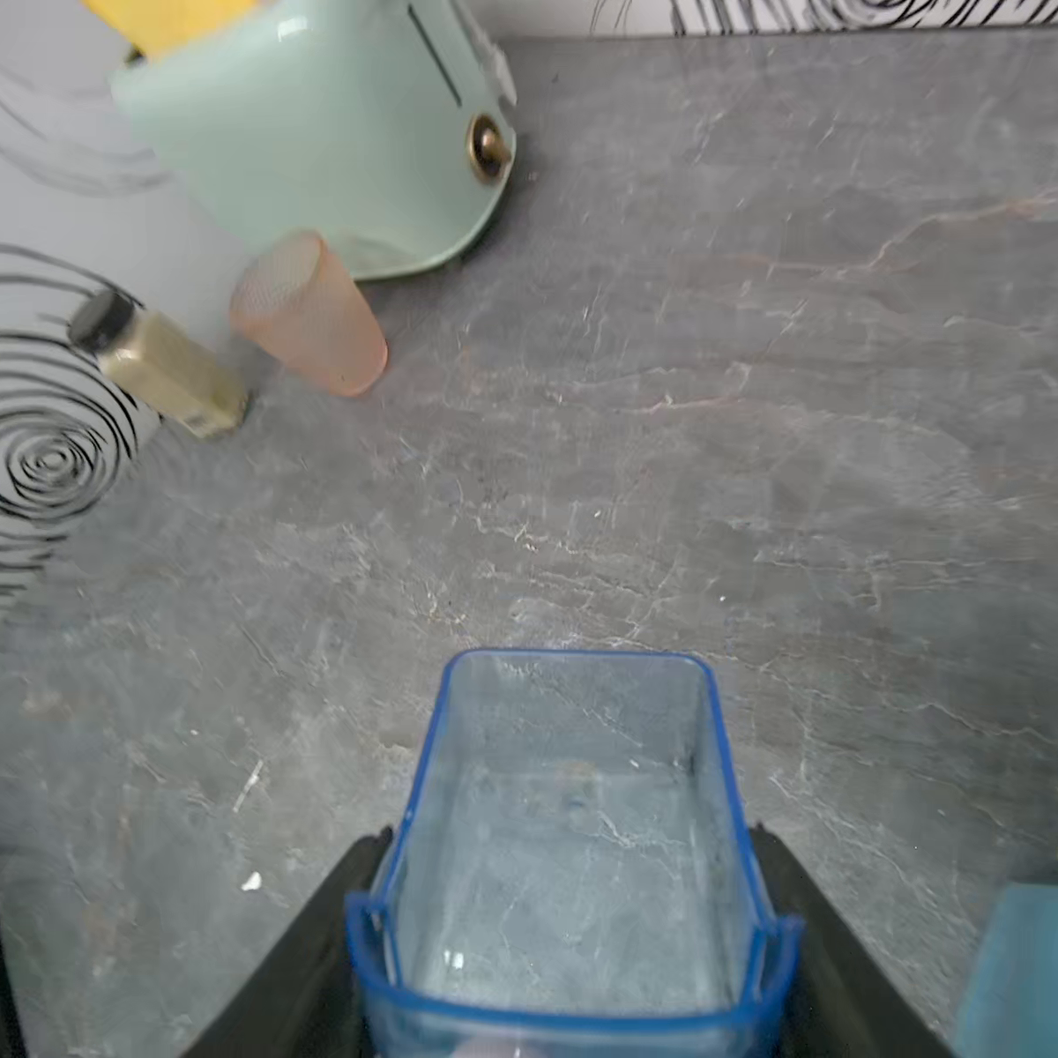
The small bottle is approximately 2.1 inches in width.
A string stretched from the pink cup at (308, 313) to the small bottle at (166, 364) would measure 5.2 inches.
